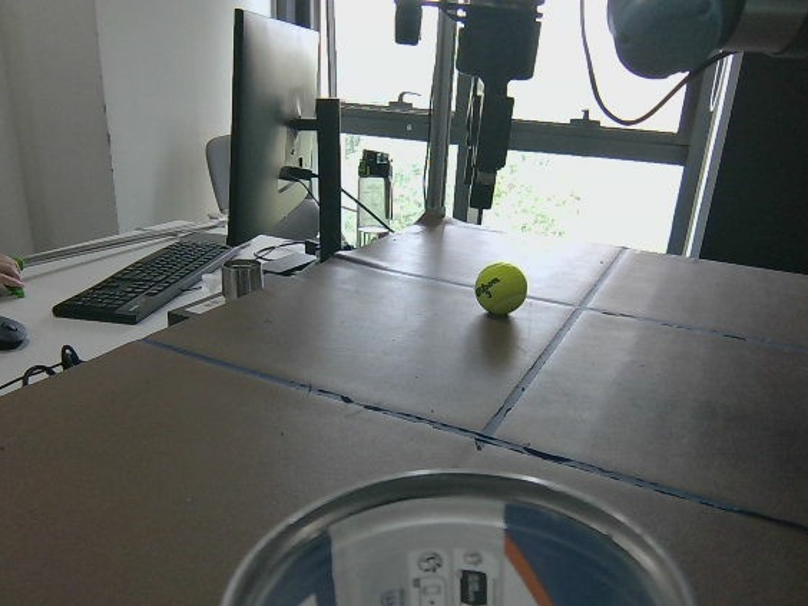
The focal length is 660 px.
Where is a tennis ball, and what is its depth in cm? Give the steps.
Position in the image: (500, 287)
Opposite edges: (474, 288), (526, 288)
Size in pixels = 526 - 474 = 52 px
True size ≈ 6.5 cm
Distance = focal length * true size / size in pixels = 660 * 6.5 / 52 = 82.5 cm
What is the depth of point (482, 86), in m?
0.589
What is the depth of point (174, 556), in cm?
42.0
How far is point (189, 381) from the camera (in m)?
0.647
